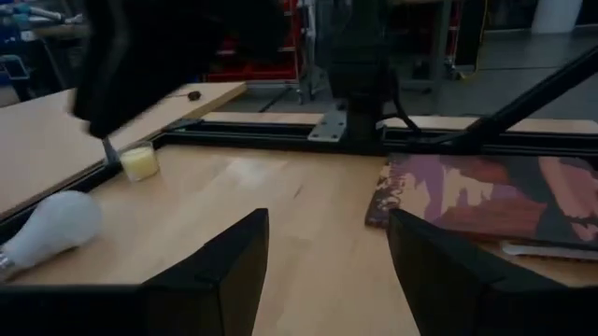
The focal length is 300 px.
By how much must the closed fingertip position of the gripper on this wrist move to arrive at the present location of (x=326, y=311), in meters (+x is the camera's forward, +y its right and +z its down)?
(0.126, 0.010, 0.091)

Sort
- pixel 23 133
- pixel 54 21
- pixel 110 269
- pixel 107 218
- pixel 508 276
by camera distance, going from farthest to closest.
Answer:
pixel 54 21 > pixel 23 133 > pixel 107 218 > pixel 110 269 > pixel 508 276

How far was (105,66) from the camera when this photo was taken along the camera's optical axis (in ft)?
0.47

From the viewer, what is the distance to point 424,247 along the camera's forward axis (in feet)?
0.26

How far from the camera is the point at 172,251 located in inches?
12.27

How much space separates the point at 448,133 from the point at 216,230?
351 millimetres

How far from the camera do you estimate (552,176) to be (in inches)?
12.50

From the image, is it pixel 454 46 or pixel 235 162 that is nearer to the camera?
pixel 235 162

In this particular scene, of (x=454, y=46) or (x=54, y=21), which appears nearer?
(x=54, y=21)

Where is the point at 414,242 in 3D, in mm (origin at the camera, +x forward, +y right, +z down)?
(86, 32, 20)

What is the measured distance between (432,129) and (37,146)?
2.492ft

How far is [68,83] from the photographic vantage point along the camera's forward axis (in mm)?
3042

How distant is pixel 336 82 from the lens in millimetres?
420

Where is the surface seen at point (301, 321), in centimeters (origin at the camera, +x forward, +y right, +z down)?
(23.0, 0.0, 11.5)

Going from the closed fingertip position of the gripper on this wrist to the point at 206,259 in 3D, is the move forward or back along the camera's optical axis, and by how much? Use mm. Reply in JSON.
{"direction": "back", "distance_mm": 41}

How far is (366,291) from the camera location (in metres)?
0.25

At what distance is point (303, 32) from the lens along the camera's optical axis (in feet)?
10.27

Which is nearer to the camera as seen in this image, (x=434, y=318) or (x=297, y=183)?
(x=434, y=318)

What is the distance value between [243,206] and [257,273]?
290 millimetres

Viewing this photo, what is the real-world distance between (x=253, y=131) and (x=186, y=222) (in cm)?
24.3

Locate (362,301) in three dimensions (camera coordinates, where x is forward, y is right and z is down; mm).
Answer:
(239, 48, 104)

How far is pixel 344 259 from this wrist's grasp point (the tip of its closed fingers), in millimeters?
184

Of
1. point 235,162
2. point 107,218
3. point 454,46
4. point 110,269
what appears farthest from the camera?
point 454,46

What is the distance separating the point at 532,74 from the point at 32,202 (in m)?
4.00

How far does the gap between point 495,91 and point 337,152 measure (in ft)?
9.42

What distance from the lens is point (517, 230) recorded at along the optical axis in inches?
10.47

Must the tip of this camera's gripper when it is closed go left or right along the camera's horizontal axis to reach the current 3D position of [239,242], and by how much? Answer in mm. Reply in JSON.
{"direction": "left", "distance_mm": 26}
